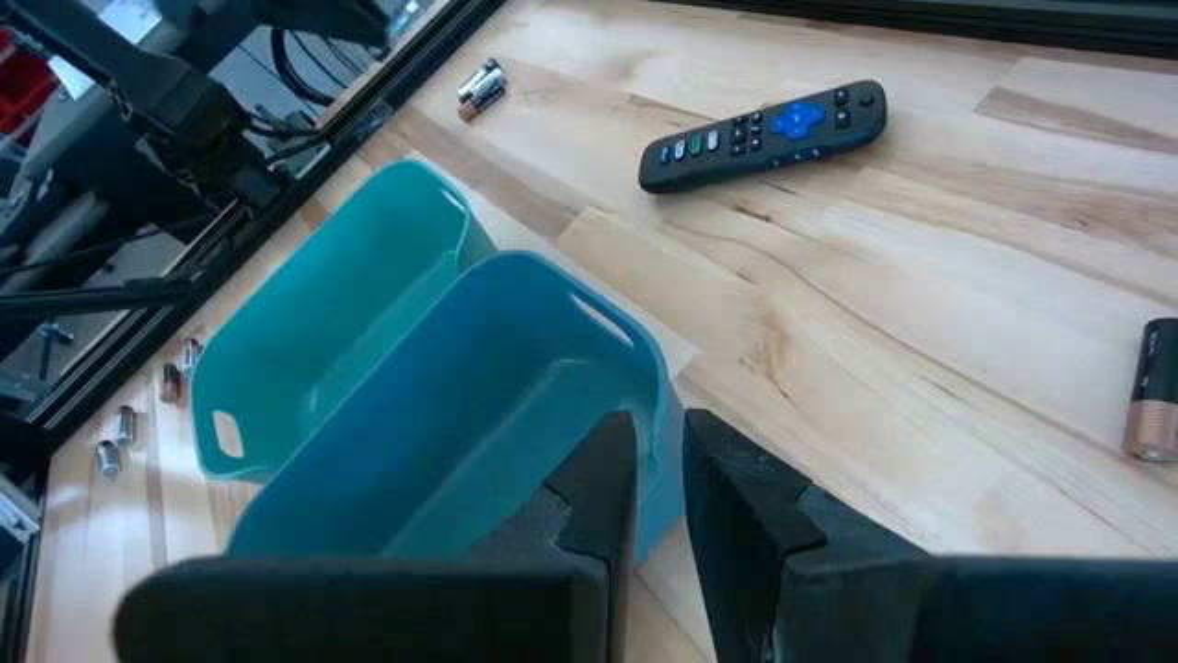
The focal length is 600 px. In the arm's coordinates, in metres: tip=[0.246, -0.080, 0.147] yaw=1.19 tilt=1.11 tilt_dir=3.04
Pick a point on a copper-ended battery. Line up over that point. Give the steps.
Copper-ended battery: at (1151, 431)
Going straight down, the gripper lands at: (833, 620)
Gap right in the picture ≈ 0.111 m
Gap up in the picture ≈ 0.042 m
Picture right, in the arm's axes = (cos(yaw), sin(yaw)) = (cos(1.19), sin(1.19)) = (0.372, 0.928)
Picture up, in the arm's axes = (-sin(yaw), cos(yaw)) = (-0.928, 0.372)
Move = gap right * picture right + gap up * picture up = 0.111 * (0.372, 0.928) + 0.042 * (-0.928, 0.372) = (0.002, 0.119) m
New position = tip + move = (0.246, -0.080) + (0.002, 0.119) = (0.248, 0.039) m
Distance to move = sqrt(0.002^2 + 0.119^2) = 0.119 m
Lined up before the move (within 0.02 m)? 0.119 >= 0.02, so no
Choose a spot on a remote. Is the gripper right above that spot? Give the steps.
Remote: at (829, 122)
Going straight down, the gripper lands at: (833, 620)
Gap right in the picture ≈ 0.059 m
Gap up in the picture ≈ 0.233 m
Picture right, in the arm's axes = (cos(yaw), sin(yaw)) = (cos(1.19), sin(1.19)) = (0.372, 0.928)
Picture up, in the arm's axes = (-sin(yaw), cos(yaw)) = (-0.928, 0.372)
Move = gap right * picture right + gap up * picture up = 0.059 * (0.372, 0.928) + 0.233 * (-0.928, 0.372) = (-0.194, 0.141) m
New position = tip + move = (0.246, -0.080) + (-0.194, 0.141) = (0.052, 0.061) m
Distance to move = sqrt((-0.194)^2 + 0.141^2) = 0.240 m
Lined up (within 0.02 m)? 0.240 >= 0.02, so no
